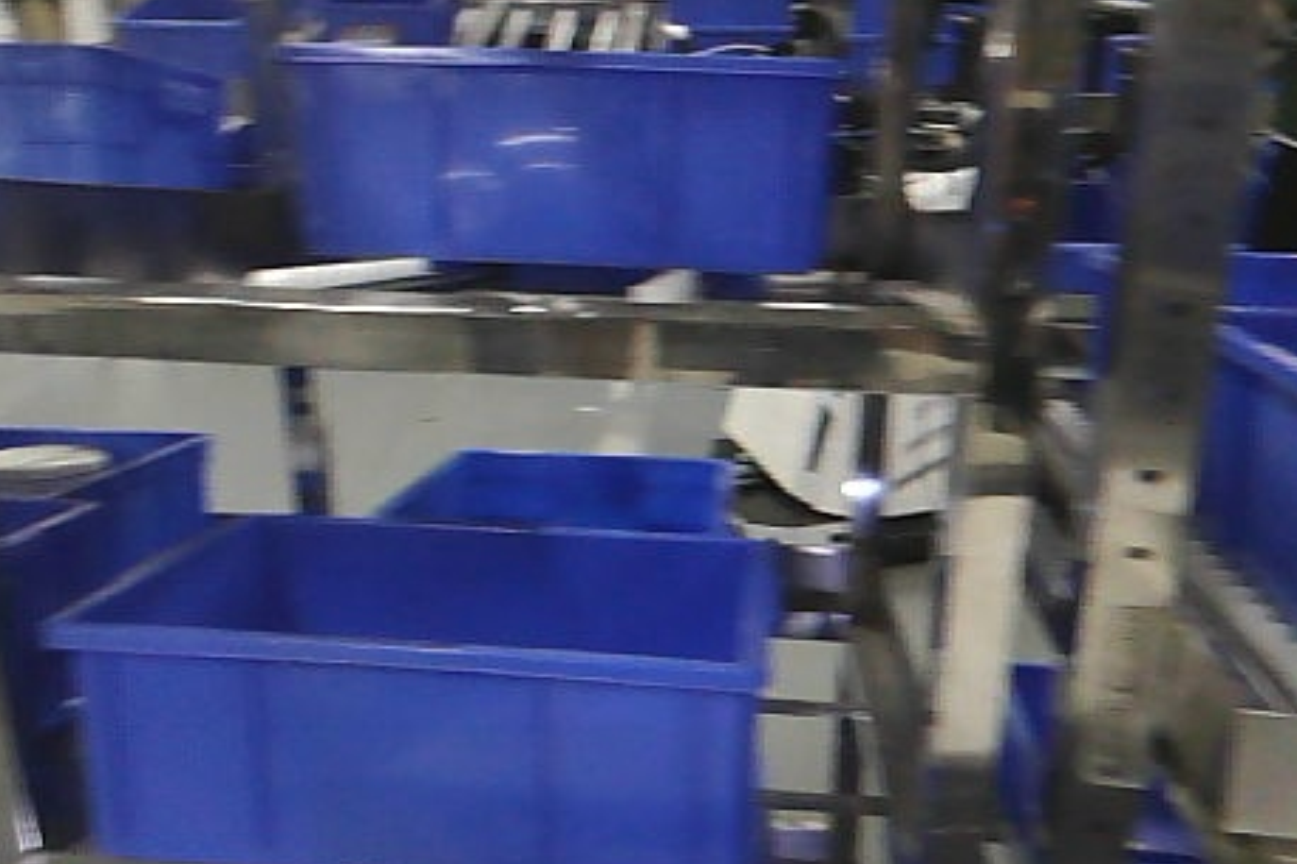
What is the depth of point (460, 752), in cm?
90.1
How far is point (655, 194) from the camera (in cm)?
115.6
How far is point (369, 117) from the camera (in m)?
1.169
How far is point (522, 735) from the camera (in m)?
0.898
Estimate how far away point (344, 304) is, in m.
0.800
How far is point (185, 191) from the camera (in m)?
1.451
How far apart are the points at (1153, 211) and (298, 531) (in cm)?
75.5
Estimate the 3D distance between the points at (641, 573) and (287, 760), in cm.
38.8
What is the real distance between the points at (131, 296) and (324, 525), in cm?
42.3
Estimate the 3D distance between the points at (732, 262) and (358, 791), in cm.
54.1
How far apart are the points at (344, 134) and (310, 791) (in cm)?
56.8
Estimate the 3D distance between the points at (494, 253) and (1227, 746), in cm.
71.9
